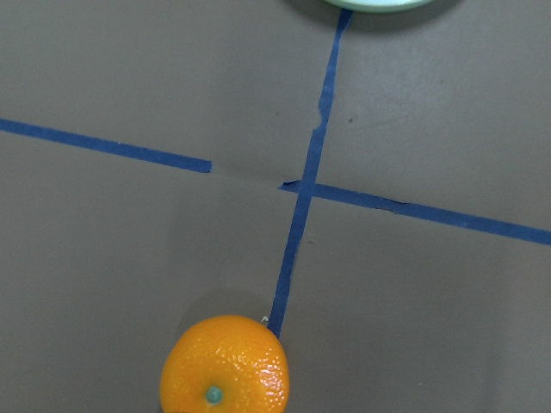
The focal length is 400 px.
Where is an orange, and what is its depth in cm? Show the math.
Pixel: (226, 365)
Endpoints: (165, 363), (287, 363)
Size in the image = 287 - 165 = 122 px
True size ≈ 7.9 cm
Distance = focal length · true size / size in the image = 400 · 7.9 / 122 = 25.9 cm
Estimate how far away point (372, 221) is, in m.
0.278
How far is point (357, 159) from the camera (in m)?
0.286
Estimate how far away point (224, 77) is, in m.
0.303
